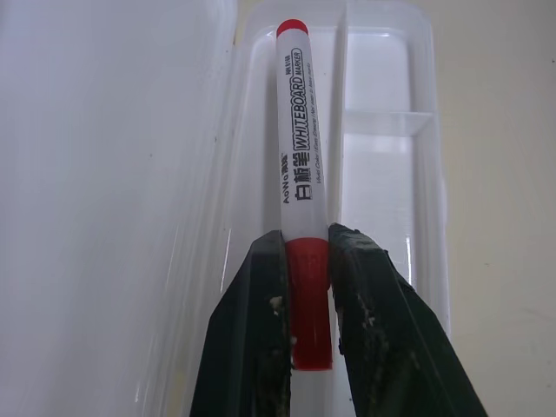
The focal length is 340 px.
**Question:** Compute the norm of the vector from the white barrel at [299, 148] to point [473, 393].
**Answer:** 75mm

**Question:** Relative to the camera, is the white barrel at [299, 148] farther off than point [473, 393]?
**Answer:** Yes

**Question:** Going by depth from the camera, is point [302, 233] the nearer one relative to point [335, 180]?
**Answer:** Yes

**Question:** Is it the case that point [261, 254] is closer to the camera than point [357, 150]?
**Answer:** Yes

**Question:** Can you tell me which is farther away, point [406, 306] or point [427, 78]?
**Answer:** Point [427, 78]

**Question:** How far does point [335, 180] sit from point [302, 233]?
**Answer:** 61mm

